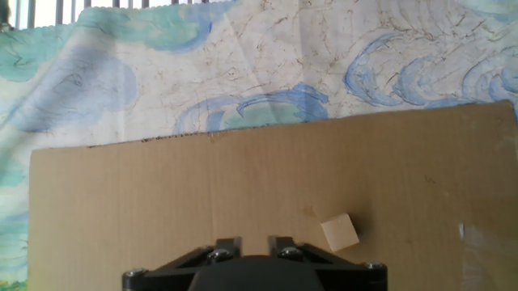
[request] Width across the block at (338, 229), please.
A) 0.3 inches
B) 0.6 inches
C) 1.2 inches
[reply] C
